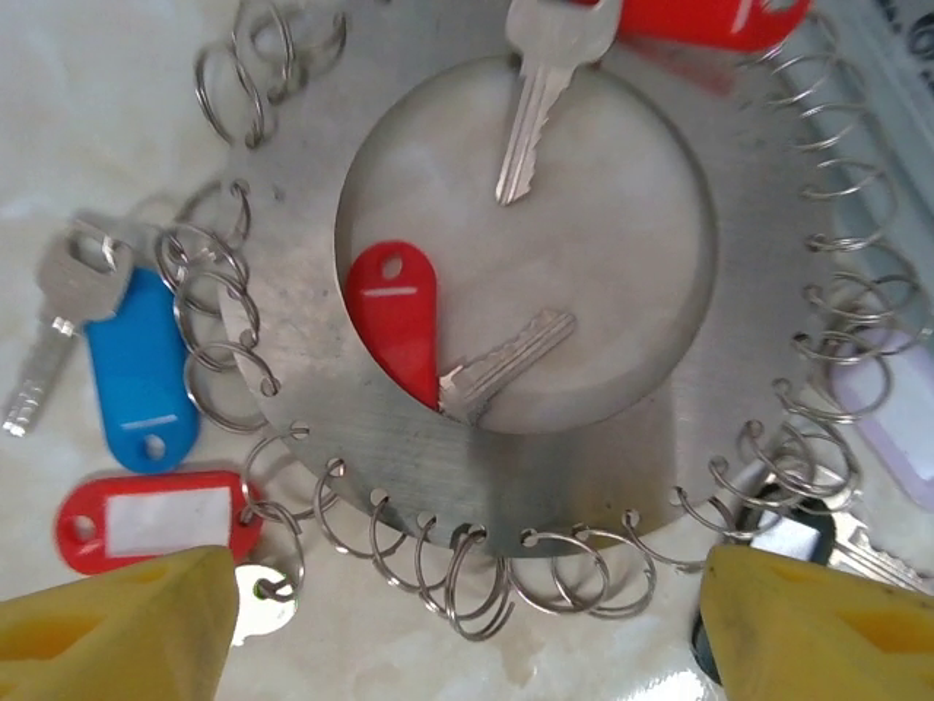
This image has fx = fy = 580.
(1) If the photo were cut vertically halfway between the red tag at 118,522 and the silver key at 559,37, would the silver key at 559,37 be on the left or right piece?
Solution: right
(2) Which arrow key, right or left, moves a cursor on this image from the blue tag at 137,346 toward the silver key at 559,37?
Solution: right
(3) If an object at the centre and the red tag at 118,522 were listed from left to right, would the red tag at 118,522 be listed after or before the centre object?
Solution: before
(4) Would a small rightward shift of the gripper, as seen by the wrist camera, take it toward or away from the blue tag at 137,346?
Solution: away from
